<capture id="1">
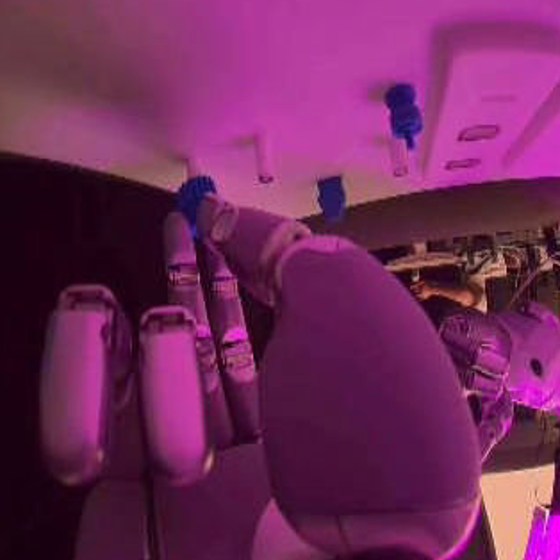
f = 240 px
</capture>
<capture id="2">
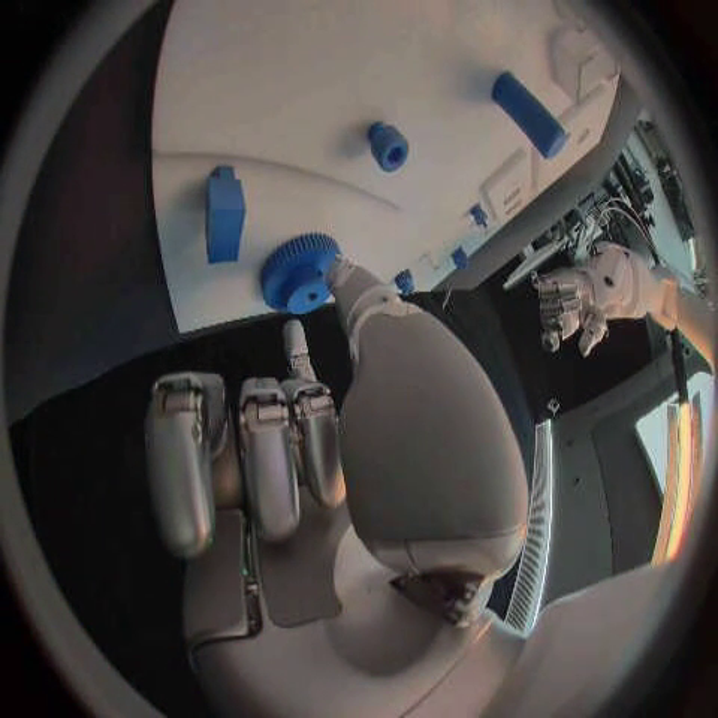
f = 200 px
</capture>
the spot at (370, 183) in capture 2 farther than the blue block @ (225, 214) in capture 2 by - 3.5 cm
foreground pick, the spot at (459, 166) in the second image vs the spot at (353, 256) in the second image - the spot at (459, 166) in the second image
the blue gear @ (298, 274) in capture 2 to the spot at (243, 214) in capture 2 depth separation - 6.4 cm
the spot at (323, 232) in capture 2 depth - 11.9 cm
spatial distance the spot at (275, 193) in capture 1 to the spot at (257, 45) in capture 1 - 12.6 cm
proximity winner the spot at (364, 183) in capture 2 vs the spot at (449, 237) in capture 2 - the spot at (364, 183) in capture 2
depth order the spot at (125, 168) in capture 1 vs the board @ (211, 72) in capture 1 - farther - the spot at (125, 168) in capture 1
